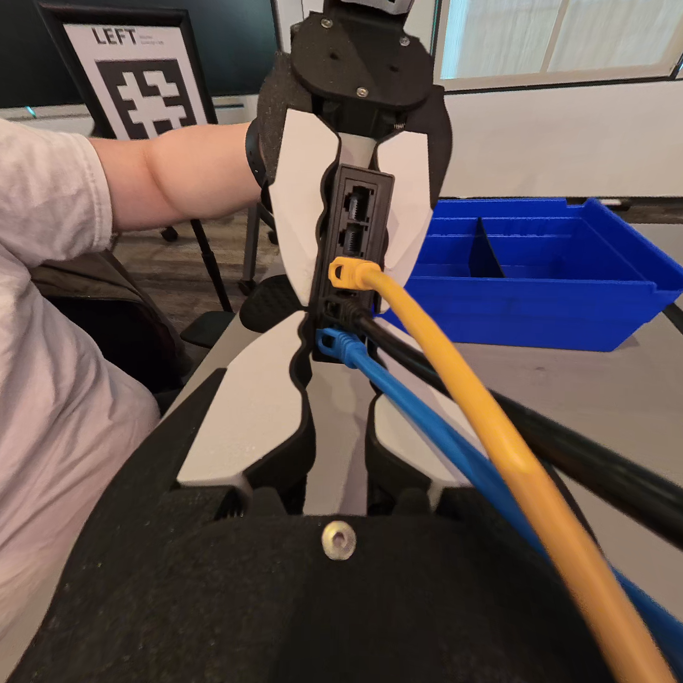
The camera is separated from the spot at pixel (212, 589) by 0.043 m.
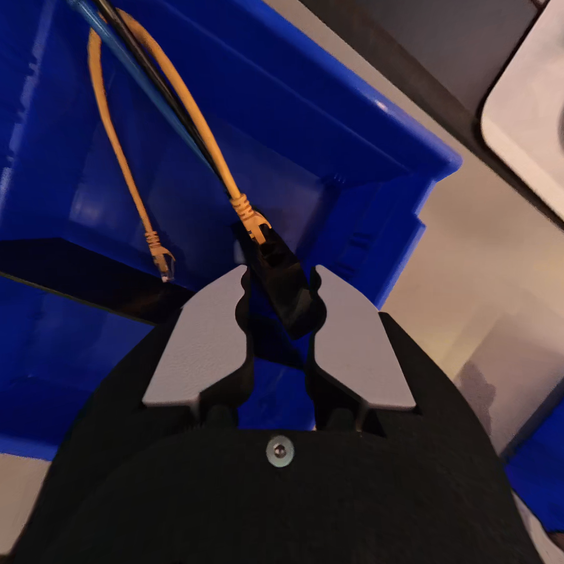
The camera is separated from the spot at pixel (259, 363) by 0.223 m.
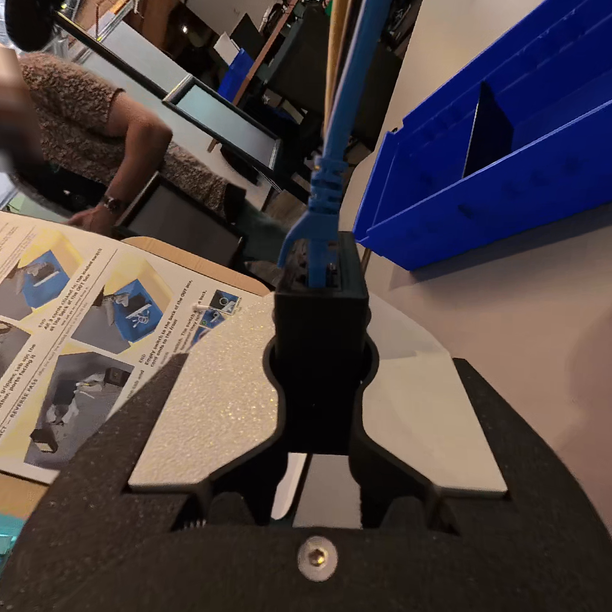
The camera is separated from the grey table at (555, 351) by 0.267 m.
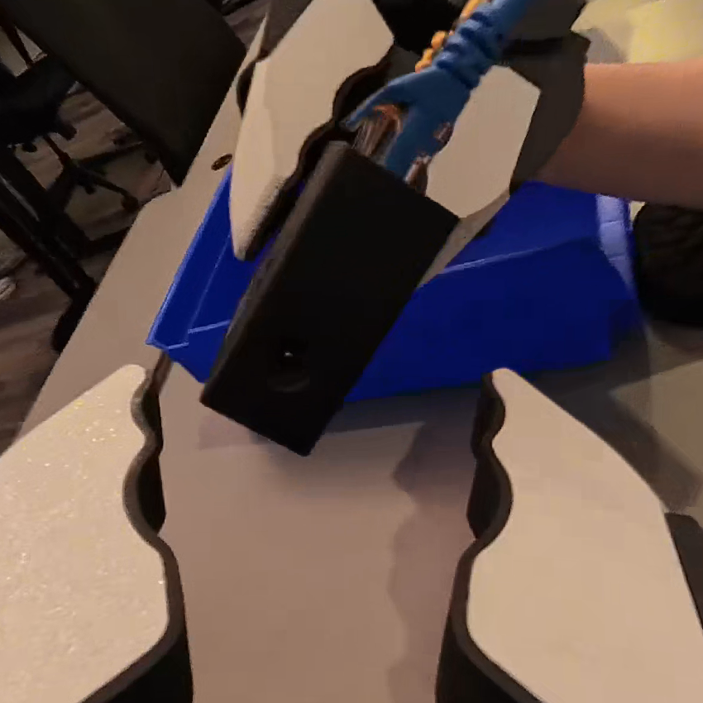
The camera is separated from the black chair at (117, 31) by 1.247 m.
